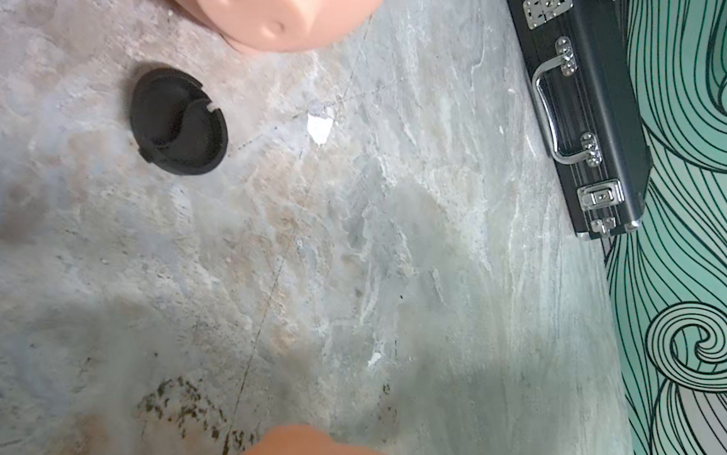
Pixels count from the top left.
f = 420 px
Q: Camera-to-pixel column 590, row 20 range, in cm? Round it. Use a full sentence.
A: The estimated depth of pixel column 590, row 20 from the camera is 46 cm.
Q: Give the depth of pixel column 669, row 100 relative to the camera. Use cm. Round it. Tell me briefly.
A: Pixel column 669, row 100 is at a depth of 67 cm.
Q: Along the viewing direction, how far away is pixel column 339, row 336, in cm? Round it. Use a full sentence.
A: The camera sees pixel column 339, row 336 at a depth of 19 cm.
Q: closer to camera: pixel column 550, row 231 or pixel column 353, row 87? Use a full sentence.
A: Of pixel column 550, row 231 and pixel column 353, row 87, nearest the camera position is pixel column 353, row 87.
Q: For this image, determine the depth of pixel column 287, row 136. Use cm. Round it. Use a full sentence.
A: From where the picture was taken, pixel column 287, row 136 is about 19 cm away.
Q: how far apart pixel column 550, row 231 and pixel column 287, row 136
Use cm. Round it. Use a full sentence.
A: The 3D distance between pixel column 550, row 231 and pixel column 287, row 136 comes to 35 cm.
Q: Find the distance between pixel column 27, row 133 and the camera. Use cm. Round it. Use a full sentence.
A: The camera is separated from pixel column 27, row 133 by 11 cm.
Q: Estimate how far pixel column 339, row 336 lies from pixel column 27, row 133 in the physical scene. Use cm. Round it. Use a full sentence.
A: From pixel column 27, row 133 to pixel column 339, row 336 it is 14 cm.
